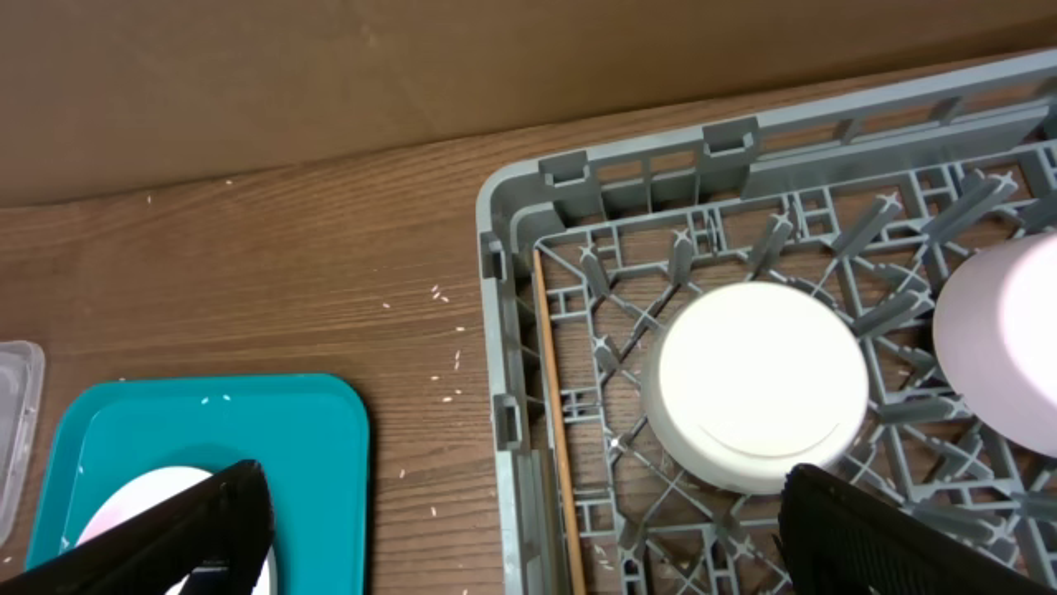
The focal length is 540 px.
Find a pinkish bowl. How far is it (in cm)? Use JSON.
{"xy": [1000, 331], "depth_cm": 24.8}
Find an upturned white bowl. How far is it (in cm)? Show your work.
Pixel: (760, 384)
Edges: (684, 307), (825, 465)
Apparent size = sqrt((825 - 684)^2 + (465 - 307)^2) = 212 px
Real size: about 9.9 cm
Depth = focal length * real size / apparent size = 540 * 9.9 / 212 = 25.2 cm
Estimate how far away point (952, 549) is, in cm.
6.4
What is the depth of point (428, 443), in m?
0.396
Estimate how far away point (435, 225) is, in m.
0.445
